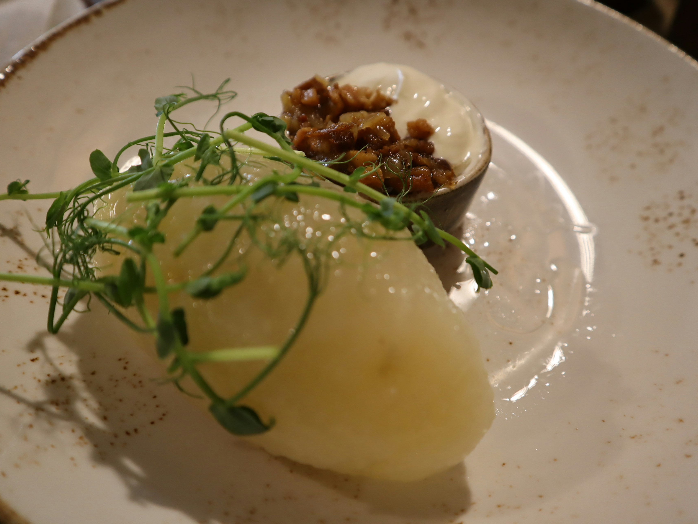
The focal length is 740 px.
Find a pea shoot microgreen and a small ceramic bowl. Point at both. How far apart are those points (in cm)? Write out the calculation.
Pea shoot microgreen: at (237, 206), depth ≈ 17.0 cm
Small ceramic bowl: at (463, 181), depth ≈ 22.0 cm
Offset in the image plane ≈ 6.1 cm
Depth offset = 22.0 - 17.0 = 5.0 cm
Straight-line distance = √(offset in the image plane² + depth offset²) = √(6.1² + 5.0²) = 7.9 cm
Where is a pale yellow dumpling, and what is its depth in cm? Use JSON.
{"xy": [348, 343], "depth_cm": 16.3}
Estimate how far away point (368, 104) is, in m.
0.224
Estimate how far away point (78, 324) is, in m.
0.197
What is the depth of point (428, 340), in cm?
16.8
